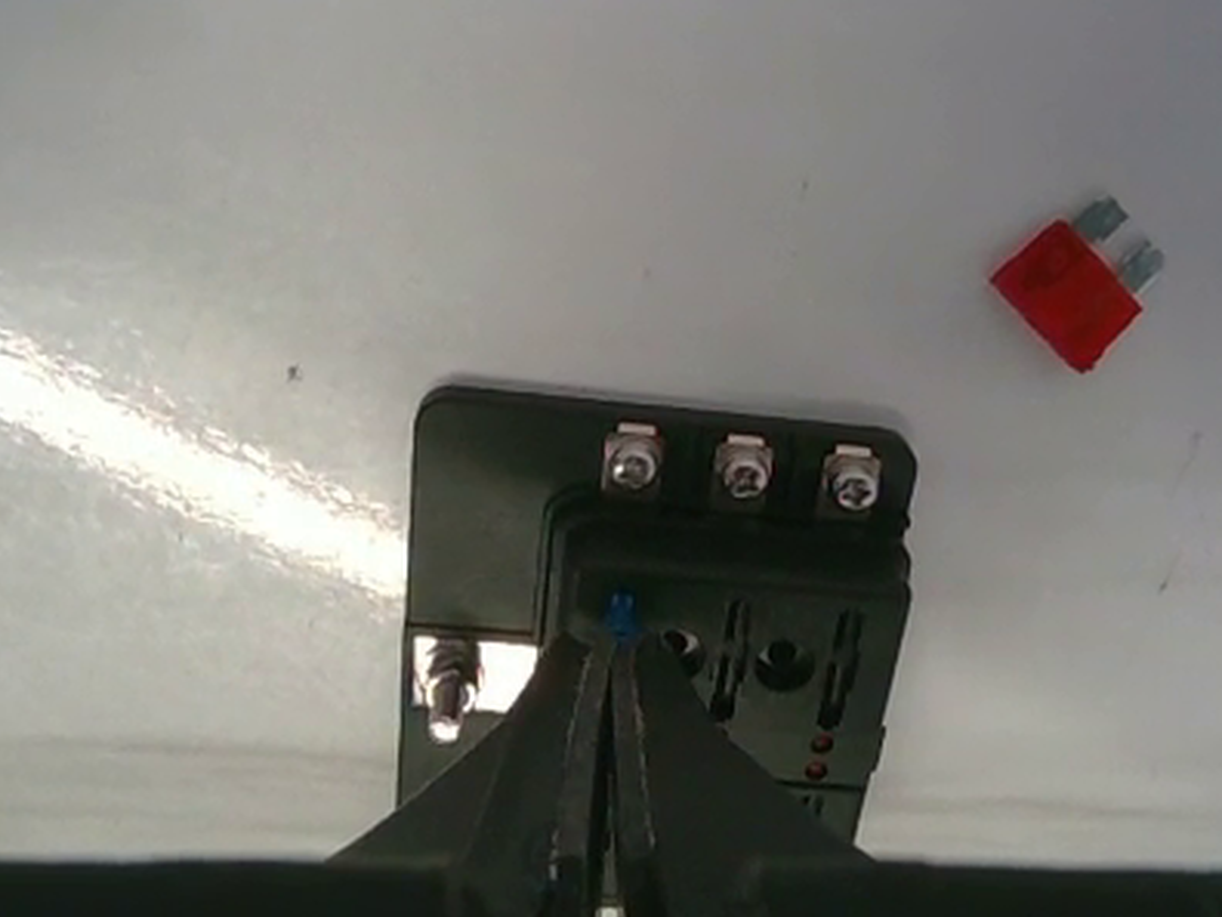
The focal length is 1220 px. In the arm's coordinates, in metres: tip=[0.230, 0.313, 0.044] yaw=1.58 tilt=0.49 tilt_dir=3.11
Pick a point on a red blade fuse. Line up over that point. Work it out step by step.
Red blade fuse: at (1072, 294)
Spot straight below the gripper: (588, 602)
Error right in the picture ≈ 0.066 m
Error up in the picture ≈ 0.037 m
Picture right, in the arm's axes = (cos(yaw), sin(yaw)) = (cos(1.58), sin(1.58)) = (-0.009, 1.000)
Picture up, in the arm's axes = (-sin(yaw), cos(yaw)) = (-1.000, -0.009)
Move = error right * picture right + error up * picture up = 0.066 * (-0.009, 1.000) + 0.037 * (-1.000, -0.009) = (-0.038, 0.066) m
Goal = tip + move = (0.230, 0.313) + (-0.038, 0.066) = (0.192, 0.379) m
Length of the move = sqrt((-0.038)^2 + 0.066^2) = 0.076 m
Lined up before moving (within 0.02 m)? 0.076 >= 0.02, so no
